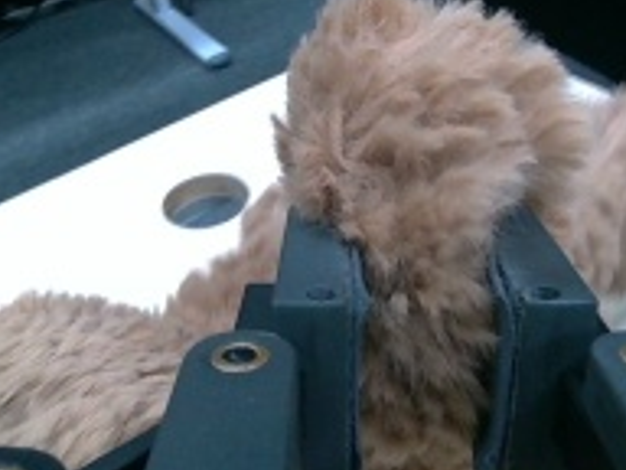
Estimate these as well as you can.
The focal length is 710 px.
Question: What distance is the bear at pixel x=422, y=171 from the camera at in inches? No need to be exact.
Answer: 4

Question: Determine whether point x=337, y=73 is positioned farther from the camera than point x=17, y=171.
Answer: Nope.

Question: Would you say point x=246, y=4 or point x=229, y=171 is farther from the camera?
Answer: point x=246, y=4

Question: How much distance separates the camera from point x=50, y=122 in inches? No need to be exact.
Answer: 68

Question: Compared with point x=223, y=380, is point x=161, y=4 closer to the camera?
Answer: Nope.

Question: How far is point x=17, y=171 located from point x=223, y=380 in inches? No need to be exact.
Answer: 65

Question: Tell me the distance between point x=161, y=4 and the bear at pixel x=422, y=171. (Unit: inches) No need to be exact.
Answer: 84

